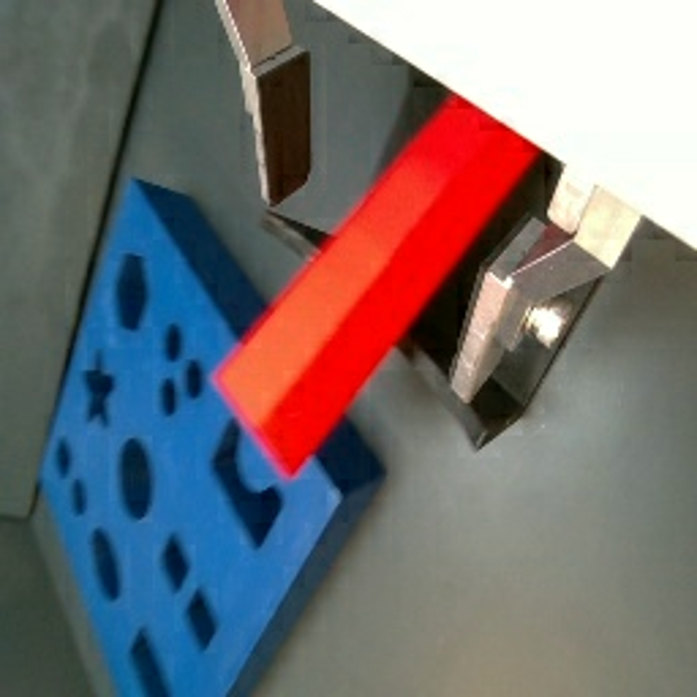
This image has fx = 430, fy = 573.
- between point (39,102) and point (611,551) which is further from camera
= point (39,102)
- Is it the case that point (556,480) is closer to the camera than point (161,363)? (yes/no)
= Yes.
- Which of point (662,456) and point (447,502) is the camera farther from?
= point (447,502)
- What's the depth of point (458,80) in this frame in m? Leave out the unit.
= 0.078
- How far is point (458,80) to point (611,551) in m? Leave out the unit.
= 0.176
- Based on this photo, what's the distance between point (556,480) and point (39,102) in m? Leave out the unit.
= 0.440
